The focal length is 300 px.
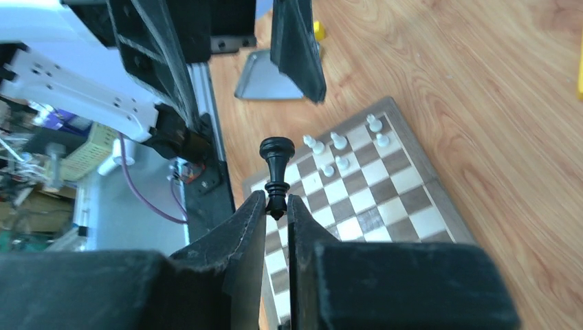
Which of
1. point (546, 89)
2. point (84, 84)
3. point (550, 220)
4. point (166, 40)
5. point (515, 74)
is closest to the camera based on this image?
point (166, 40)

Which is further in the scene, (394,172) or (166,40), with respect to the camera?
(394,172)

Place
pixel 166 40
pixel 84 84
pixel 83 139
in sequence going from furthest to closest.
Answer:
pixel 83 139 → pixel 84 84 → pixel 166 40

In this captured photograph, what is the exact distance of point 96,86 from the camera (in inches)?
18.42

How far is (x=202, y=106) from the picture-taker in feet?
2.349

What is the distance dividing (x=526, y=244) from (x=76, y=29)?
51.3 cm

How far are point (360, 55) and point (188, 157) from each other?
38.7 centimetres

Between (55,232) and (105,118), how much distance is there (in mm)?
2869

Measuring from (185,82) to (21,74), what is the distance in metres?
0.398

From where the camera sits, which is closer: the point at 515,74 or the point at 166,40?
the point at 166,40

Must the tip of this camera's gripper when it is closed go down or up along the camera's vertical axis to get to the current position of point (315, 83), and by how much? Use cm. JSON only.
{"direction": "up", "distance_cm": 7.0}

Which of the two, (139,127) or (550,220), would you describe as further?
(139,127)

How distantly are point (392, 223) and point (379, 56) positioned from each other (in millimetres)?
282

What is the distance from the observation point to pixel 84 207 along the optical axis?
0.878 m

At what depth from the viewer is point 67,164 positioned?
901mm

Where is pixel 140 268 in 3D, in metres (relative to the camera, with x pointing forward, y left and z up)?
(0.033, 0.017, -0.012)

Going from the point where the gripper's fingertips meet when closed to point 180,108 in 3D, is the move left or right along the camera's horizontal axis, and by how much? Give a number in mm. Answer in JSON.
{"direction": "left", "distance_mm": 54}

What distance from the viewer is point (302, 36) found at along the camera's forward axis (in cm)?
19.2

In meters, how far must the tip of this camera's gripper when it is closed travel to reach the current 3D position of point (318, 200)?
0.292

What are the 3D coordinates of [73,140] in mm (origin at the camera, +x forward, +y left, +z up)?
(879, 645, 69)

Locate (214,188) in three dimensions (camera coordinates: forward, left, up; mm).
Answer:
(597, 150, -51)

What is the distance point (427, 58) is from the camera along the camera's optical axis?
1.450ft

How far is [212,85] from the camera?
726mm

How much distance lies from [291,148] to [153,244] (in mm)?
603

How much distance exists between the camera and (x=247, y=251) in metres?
0.080

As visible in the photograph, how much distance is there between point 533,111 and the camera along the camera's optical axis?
0.347 meters

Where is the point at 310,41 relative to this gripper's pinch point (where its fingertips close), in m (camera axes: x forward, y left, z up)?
(0.041, -0.020, 0.096)
